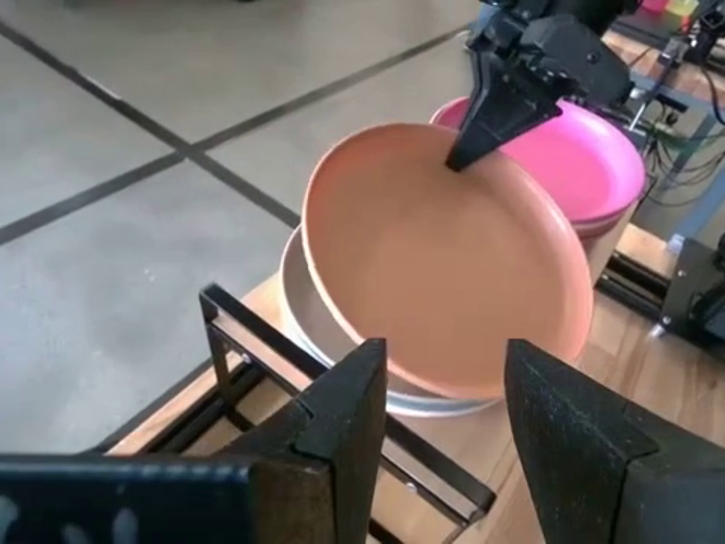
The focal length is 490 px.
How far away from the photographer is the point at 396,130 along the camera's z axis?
0.31 metres

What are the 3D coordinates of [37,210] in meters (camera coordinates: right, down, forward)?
(-1.132, -0.214, 1.811)

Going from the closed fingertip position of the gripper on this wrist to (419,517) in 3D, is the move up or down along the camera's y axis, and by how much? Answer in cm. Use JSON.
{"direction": "down", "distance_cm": 18.3}

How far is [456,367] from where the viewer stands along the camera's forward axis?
0.849 ft

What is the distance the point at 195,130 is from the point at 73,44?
974mm

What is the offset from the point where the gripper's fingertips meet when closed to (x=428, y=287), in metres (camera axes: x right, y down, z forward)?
(0.020, -0.010, 0.188)

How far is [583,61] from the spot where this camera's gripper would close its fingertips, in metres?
0.20

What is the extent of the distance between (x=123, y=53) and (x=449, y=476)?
3.04 m

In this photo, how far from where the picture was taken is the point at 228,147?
2.25 m

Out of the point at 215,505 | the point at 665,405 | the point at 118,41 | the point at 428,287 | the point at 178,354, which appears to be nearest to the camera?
the point at 215,505

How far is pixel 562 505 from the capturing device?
74mm

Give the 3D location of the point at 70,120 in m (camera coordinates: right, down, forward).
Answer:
(-1.251, -0.654, 2.220)

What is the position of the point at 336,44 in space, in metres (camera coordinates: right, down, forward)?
(-0.164, -1.477, 3.208)

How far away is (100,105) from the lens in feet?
7.63

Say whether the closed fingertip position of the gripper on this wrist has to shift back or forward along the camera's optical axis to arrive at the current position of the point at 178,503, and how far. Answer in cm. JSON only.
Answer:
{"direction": "back", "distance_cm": 7.1}

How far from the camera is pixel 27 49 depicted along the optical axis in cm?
257.2

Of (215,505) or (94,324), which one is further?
(94,324)

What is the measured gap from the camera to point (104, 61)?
2.60m

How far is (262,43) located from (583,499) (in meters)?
3.36

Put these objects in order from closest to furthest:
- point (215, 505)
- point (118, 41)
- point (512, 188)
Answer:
point (215, 505) < point (512, 188) < point (118, 41)

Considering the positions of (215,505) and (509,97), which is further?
(509,97)

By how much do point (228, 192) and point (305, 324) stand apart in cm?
183.5

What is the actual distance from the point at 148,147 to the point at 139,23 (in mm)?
1258

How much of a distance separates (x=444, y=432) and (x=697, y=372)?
33.3 cm

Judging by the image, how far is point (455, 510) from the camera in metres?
0.26

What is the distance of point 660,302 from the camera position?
0.59 meters

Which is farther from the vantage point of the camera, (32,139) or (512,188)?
(32,139)
